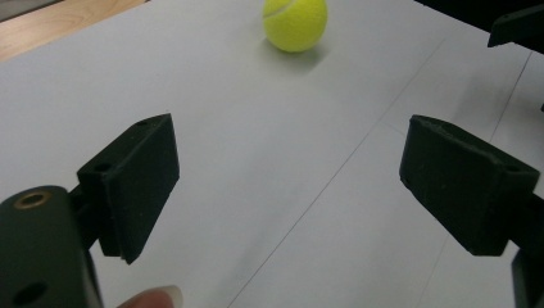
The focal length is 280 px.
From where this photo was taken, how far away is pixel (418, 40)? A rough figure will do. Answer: 35cm
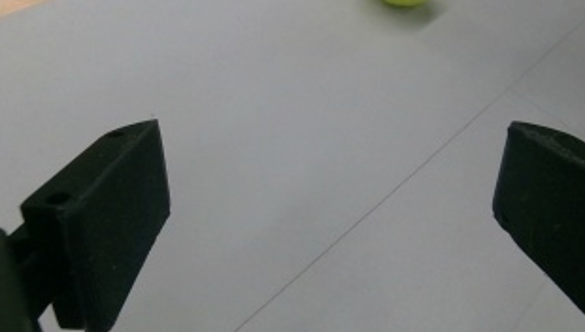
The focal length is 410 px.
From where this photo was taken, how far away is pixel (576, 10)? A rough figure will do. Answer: 38cm
